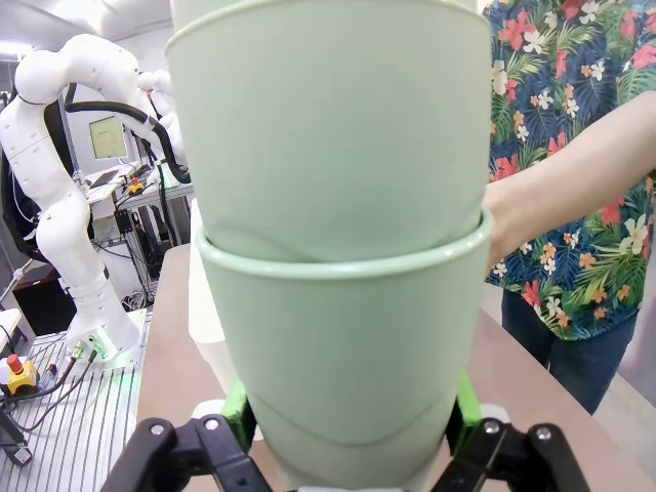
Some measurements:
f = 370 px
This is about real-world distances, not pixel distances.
(1) Based on this photo, what's the distance between the point at column 487, row 466 and the point at column 104, row 177? Answer in a sentence.
Solution: I get 306.1 cm.
(2) From the camera, how far is the point at column 487, row 466? Tell me briefly.
Solution: Roughly 7.9 cm.
(3) What's the camera depth reading for the point at column 104, row 177? Tell me briefly.
Solution: Close to 247.3 cm.
(4) Which is nearer in depth, the point at column 572, row 297 or the point at column 326, row 339? Answer in a sentence.
Solution: The point at column 326, row 339 is in front.
(5) Estimate depth: the point at column 65, row 296. Tell me briefly.
Solution: Approximately 179.2 cm.
(6) Please report the distance between the lens and the point at column 159, row 343. Answer in a sentence.
Solution: I'd say 62.8 cm.
